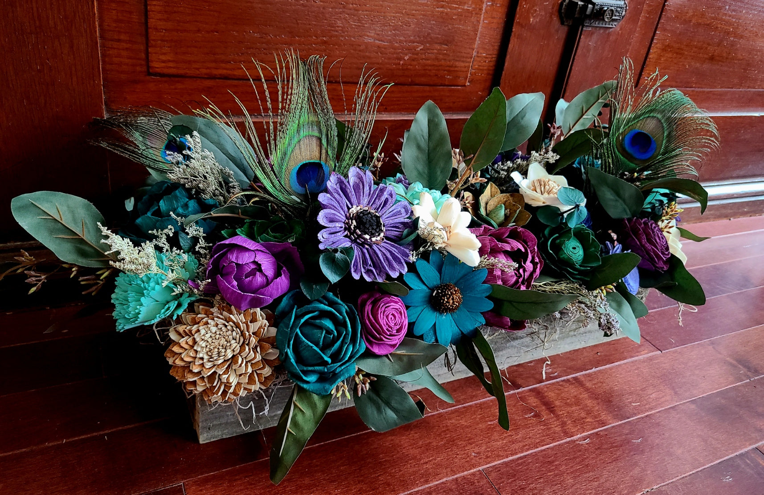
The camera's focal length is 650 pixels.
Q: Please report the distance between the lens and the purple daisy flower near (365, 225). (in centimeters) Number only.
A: 50.1
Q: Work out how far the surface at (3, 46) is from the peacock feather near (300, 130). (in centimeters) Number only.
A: 27.0
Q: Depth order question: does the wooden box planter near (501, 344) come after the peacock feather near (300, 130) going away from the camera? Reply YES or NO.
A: YES
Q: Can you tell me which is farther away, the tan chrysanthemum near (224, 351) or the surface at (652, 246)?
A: surface at (652, 246)
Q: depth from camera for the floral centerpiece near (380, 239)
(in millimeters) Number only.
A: 506
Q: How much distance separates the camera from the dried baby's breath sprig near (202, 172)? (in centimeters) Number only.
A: 52.4
